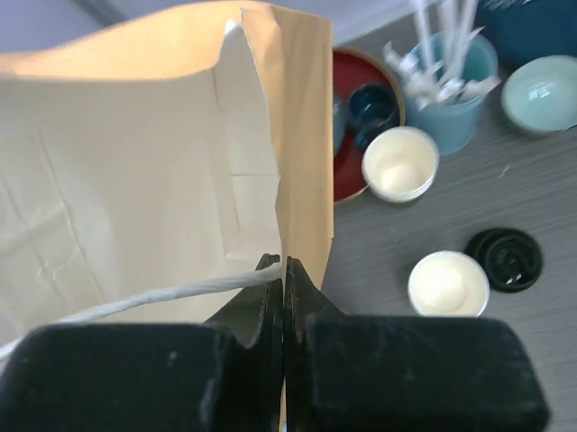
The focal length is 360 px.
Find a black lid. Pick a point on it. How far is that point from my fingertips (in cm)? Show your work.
Where the fingertips would meet: pixel (281, 261), depth ≈ 14.9 cm
Black lid: pixel (508, 252), depth ≈ 46.3 cm
Forward = object depth - fingertip depth = 46.3 - 14.9 = 31.4 cm
Right of the fingertips ≈ 29.2 cm
Down from the fingertips ≈ 2.7 cm
Straight-line distance = sqrt(forward^2 + right^2 + down^2) = sqrt(31.4^2 + 29.2^2 + 2.7^2) = 43.0 cm
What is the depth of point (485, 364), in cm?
3.2
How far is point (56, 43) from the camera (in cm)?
43.7
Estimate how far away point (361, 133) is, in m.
0.564
